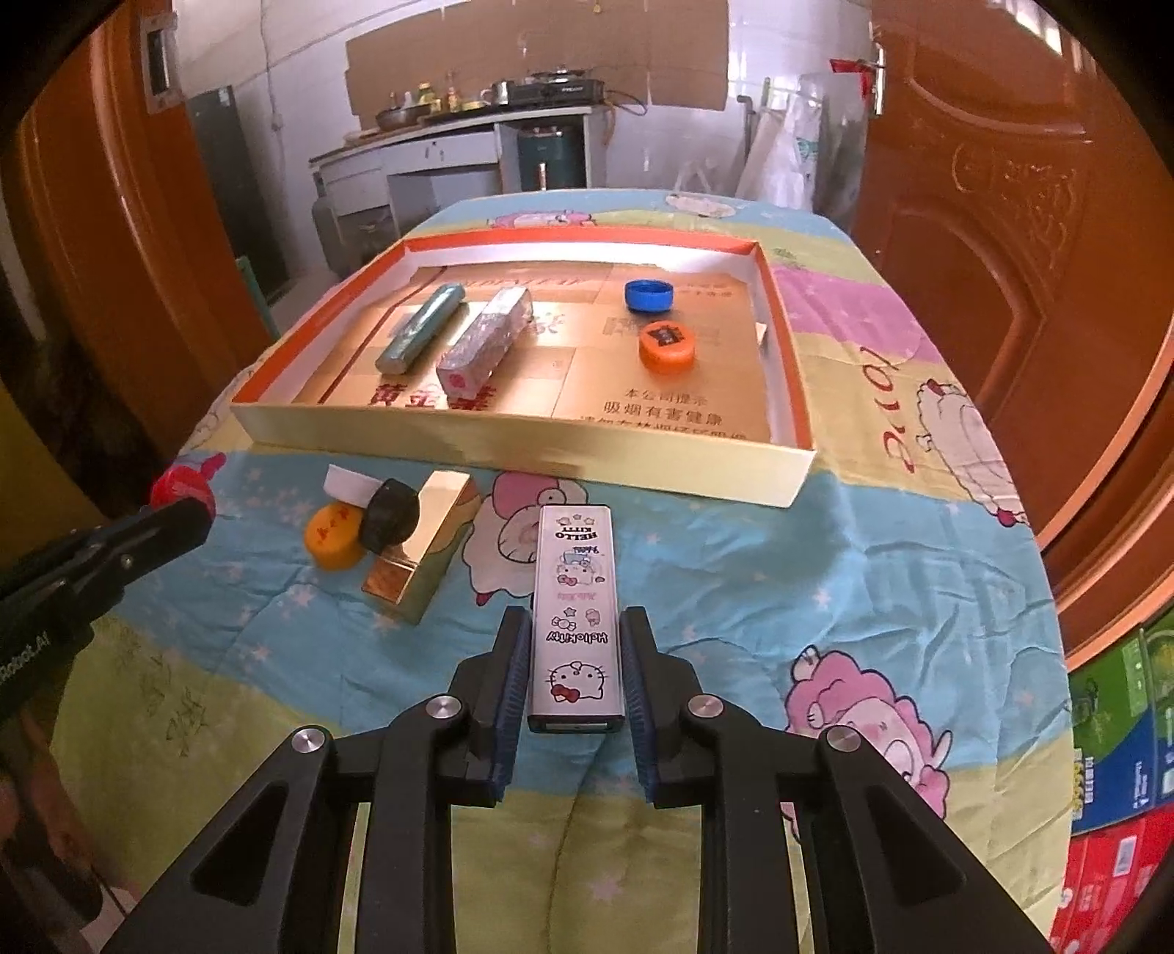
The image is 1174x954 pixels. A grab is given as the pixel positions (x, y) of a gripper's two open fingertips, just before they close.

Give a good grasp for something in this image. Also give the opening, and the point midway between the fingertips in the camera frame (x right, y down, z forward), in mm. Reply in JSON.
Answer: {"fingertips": [[320, 498], [473, 556]], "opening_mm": 87, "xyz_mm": [-79, 9, 175]}

